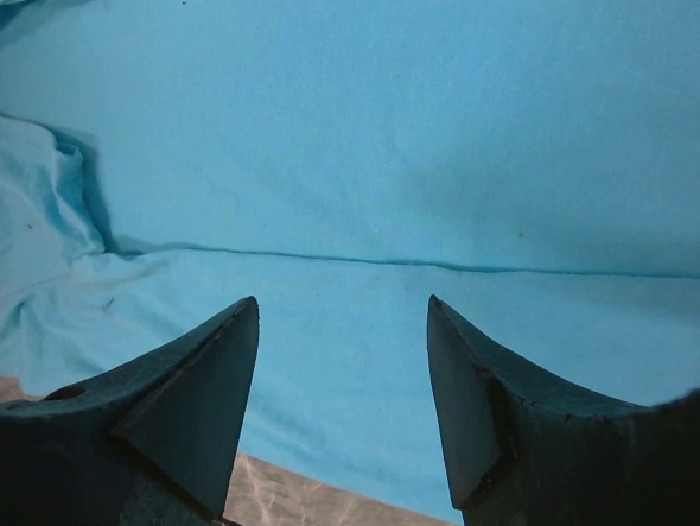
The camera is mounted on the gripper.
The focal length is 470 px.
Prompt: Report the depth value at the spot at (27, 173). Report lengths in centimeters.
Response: approximately 29.5 centimeters

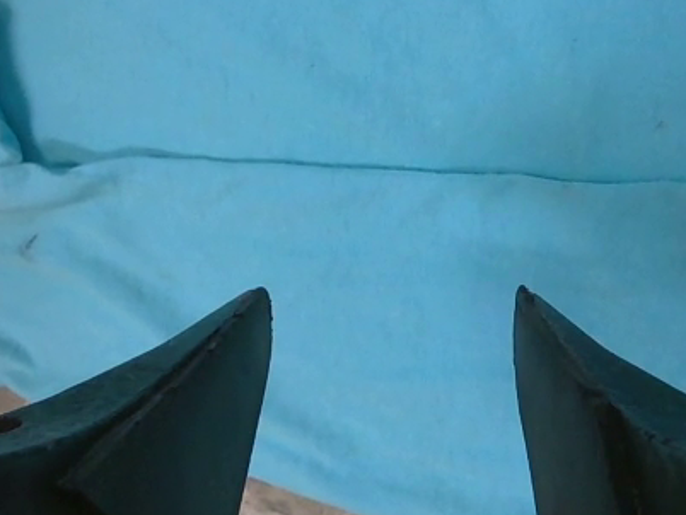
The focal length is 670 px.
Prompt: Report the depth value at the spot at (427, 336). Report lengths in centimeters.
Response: approximately 22.7 centimeters

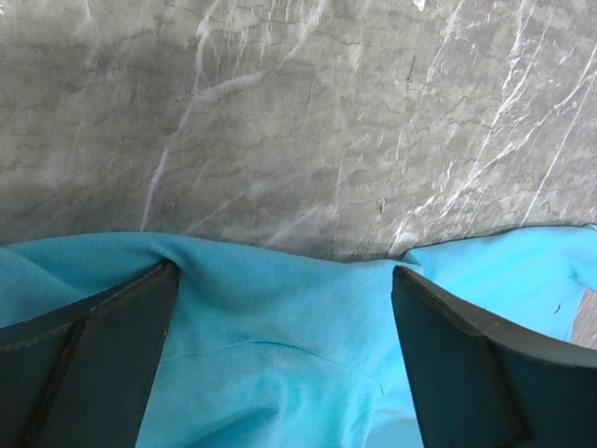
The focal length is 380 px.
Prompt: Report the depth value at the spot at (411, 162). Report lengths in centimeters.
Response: approximately 21.6 centimeters

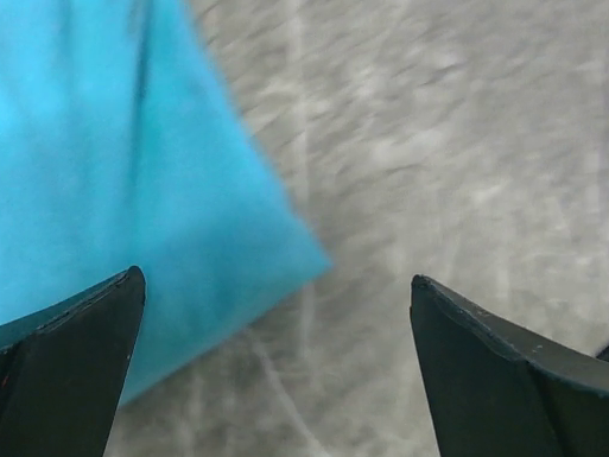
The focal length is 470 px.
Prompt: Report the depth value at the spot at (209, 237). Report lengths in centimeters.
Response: approximately 17.1 centimeters

